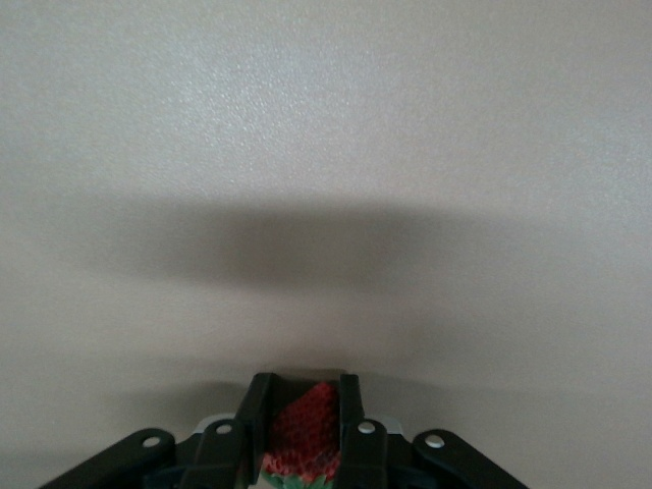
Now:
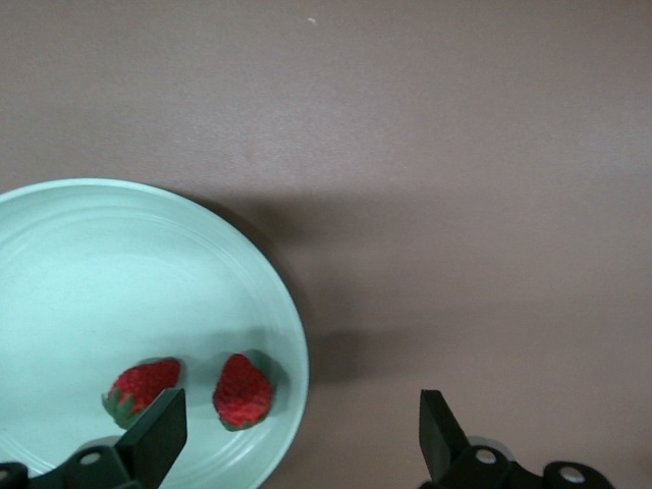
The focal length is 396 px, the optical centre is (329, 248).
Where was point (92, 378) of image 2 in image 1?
out of view
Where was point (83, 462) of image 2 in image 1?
on the gripper
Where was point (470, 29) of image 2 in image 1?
out of view
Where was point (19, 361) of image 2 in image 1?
out of view
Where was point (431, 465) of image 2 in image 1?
on the gripper
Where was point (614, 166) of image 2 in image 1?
out of view
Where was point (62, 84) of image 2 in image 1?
out of view
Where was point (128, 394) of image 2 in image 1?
moved
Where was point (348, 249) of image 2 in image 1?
out of view
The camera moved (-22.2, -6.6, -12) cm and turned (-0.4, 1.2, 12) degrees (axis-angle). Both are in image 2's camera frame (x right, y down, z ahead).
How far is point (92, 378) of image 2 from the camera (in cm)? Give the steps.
In image 1: out of view, so can't triangulate
Depth ≈ 21.6 cm
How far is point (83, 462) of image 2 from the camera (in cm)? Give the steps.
In image 1: it moves with the camera, so can't triangulate
Depth ≈ 10.1 cm
